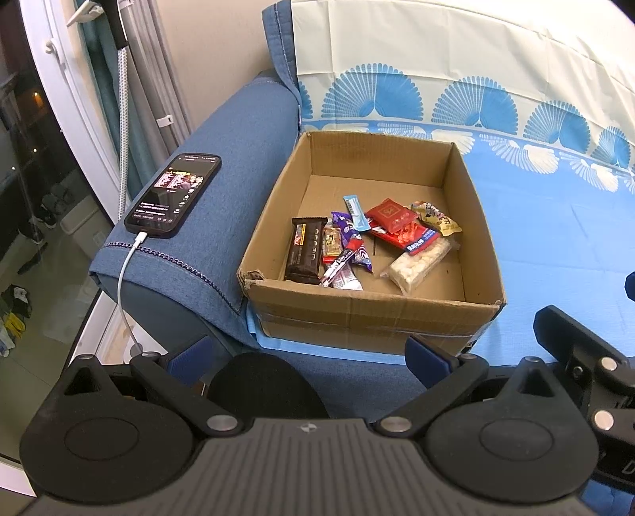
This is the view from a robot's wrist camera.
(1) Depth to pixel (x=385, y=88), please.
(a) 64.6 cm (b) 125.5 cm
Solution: (a) 64.6 cm
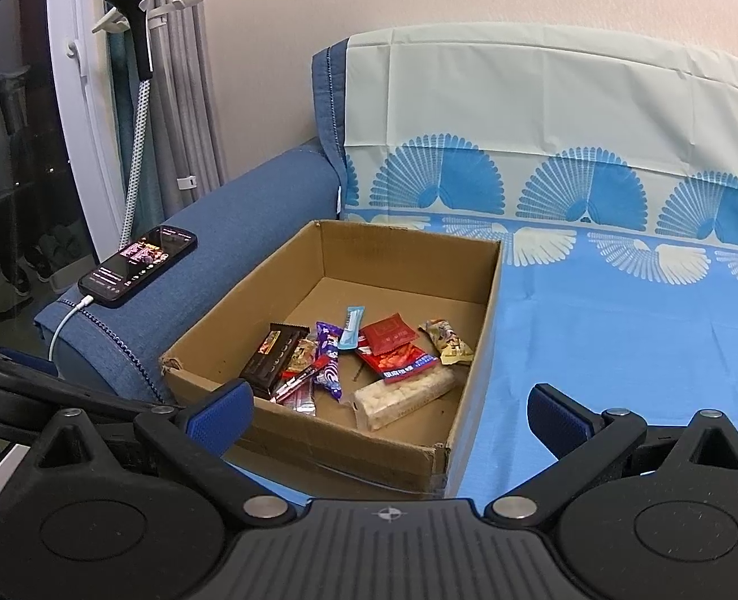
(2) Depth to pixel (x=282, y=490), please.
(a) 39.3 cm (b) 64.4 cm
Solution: (a) 39.3 cm
